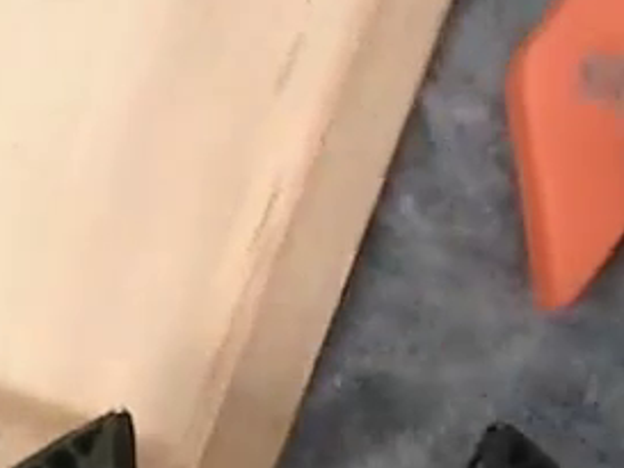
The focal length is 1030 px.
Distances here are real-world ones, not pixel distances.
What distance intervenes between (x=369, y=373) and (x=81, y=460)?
0.154 ft

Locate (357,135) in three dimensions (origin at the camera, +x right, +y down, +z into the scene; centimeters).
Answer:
(0.6, -1.4, 14.4)

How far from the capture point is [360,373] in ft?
0.478

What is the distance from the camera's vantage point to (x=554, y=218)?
0.145m

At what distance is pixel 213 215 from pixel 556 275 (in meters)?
0.048

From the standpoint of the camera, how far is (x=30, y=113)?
0.472 feet

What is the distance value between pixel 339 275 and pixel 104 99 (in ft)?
0.136

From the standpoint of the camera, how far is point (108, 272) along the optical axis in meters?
0.143

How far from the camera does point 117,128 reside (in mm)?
145

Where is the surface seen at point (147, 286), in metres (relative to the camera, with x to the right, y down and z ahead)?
(-0.023, 0.007, 0.144)

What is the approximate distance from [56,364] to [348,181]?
0.048 m

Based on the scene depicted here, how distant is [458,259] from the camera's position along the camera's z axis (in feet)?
0.487

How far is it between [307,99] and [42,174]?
0.128 feet

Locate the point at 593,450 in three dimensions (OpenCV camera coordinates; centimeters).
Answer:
(3.9, 3.1, 14.8)

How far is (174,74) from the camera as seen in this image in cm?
14.6

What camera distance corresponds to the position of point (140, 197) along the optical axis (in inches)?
5.69

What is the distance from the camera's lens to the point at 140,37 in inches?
5.76
